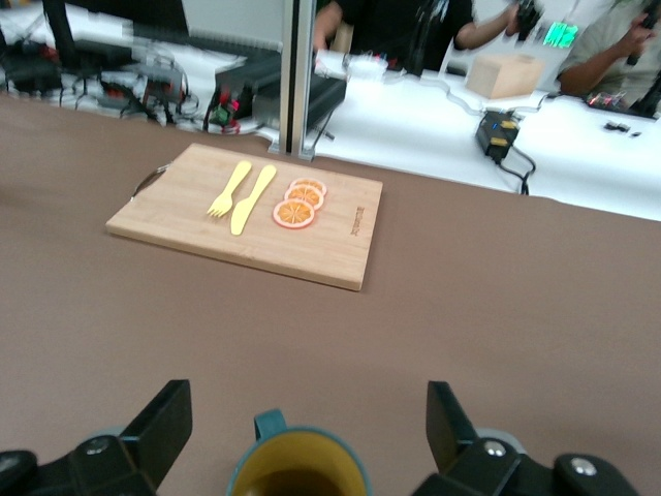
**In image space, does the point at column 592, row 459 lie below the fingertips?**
Yes.

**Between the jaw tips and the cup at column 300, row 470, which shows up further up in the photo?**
In the photo, the jaw tips appear further up.

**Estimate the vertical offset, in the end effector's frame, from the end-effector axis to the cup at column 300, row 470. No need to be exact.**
It's 9cm down in the gripper's frame.

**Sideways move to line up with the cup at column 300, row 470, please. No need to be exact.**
Best guess: 1cm to the left.

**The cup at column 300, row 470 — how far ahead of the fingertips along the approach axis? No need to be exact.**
8cm more.

